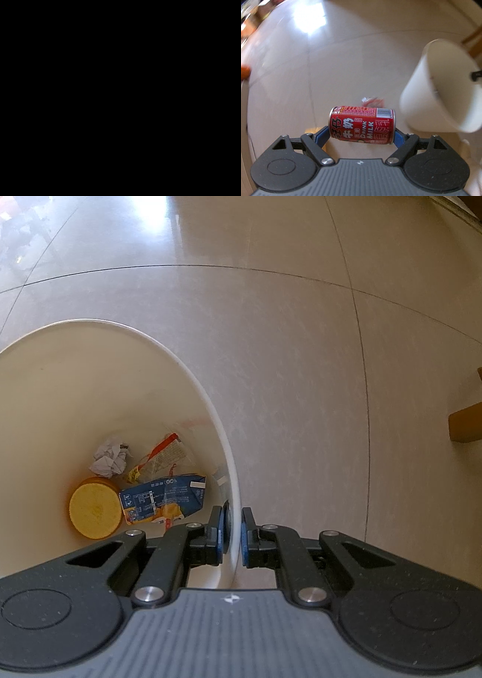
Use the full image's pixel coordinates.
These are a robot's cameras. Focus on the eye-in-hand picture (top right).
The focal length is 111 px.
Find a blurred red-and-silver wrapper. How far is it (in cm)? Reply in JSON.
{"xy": [373, 101], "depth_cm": 45.3}
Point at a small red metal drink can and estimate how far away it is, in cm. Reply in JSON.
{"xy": [362, 125], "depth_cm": 12.5}
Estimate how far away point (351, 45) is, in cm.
53.8
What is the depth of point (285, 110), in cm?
45.7
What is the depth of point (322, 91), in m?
0.492
